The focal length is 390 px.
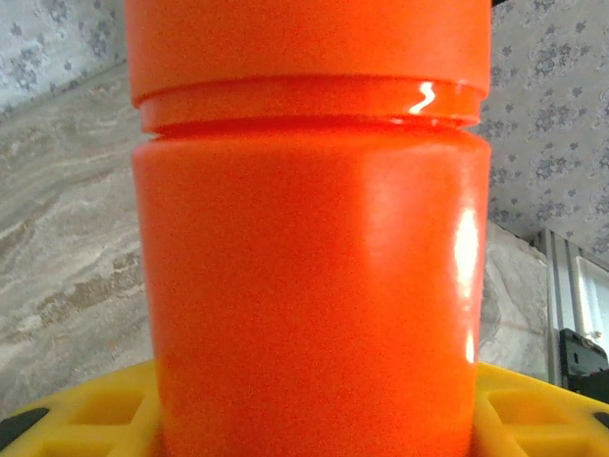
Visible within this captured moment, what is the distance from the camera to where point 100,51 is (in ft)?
1.766

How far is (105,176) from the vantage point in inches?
17.21

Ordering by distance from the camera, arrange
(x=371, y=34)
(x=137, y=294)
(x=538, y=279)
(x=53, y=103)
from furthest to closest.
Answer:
(x=538, y=279) > (x=53, y=103) > (x=137, y=294) > (x=371, y=34)

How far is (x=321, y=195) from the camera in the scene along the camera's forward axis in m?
0.045

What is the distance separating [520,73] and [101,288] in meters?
0.606

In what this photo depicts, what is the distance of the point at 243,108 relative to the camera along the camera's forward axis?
48mm

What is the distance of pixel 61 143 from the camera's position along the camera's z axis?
444 mm

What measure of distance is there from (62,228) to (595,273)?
797 millimetres

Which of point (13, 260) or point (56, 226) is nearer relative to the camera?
point (13, 260)

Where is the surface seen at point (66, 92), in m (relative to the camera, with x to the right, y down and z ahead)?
(-0.307, -0.175, 0.497)

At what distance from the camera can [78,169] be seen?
43.0 cm

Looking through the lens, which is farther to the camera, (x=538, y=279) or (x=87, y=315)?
(x=538, y=279)

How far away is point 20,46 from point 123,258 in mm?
270

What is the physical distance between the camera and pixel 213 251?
49mm

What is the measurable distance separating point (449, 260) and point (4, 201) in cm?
45.6

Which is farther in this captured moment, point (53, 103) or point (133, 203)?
point (53, 103)

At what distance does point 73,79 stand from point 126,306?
348 mm

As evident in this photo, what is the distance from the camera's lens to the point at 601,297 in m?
0.618

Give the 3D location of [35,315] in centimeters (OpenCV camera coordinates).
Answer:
(-22.9, 7.4, 33.0)

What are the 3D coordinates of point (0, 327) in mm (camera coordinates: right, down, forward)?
(-248, 80, 316)

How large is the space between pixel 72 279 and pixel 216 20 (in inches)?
14.95

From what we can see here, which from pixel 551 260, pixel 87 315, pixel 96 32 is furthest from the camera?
pixel 551 260

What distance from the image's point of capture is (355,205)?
0.046m
